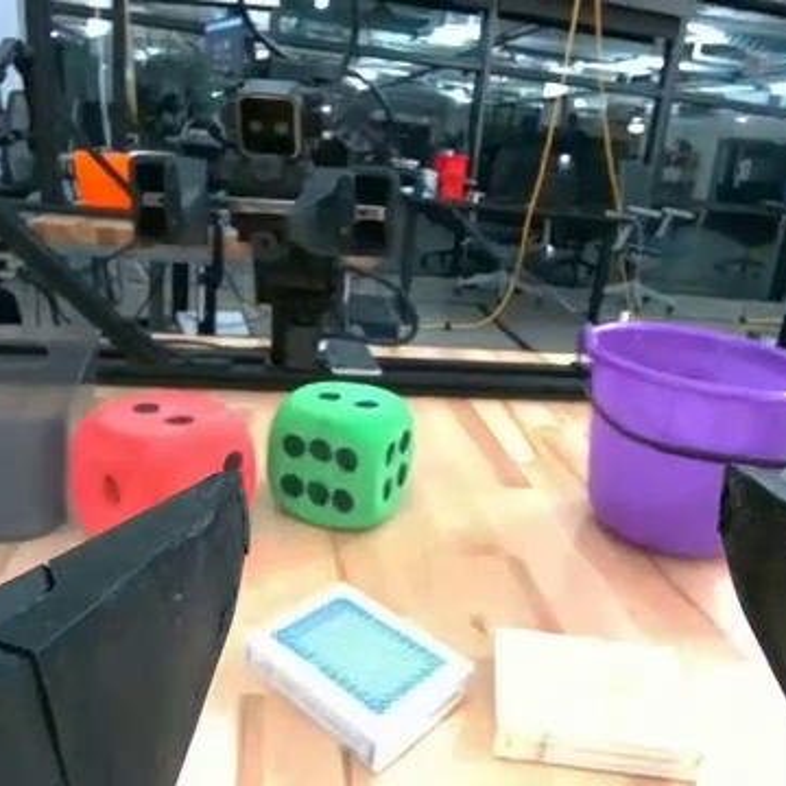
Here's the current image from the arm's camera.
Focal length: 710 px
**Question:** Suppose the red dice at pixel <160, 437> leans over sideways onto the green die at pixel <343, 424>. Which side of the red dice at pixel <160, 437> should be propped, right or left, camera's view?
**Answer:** right

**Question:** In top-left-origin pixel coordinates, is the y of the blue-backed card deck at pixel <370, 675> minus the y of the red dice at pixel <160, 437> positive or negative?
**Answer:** positive

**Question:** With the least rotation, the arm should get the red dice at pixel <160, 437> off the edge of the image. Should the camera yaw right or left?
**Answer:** right

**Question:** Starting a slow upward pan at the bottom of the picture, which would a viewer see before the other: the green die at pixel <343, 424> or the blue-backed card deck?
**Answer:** the blue-backed card deck

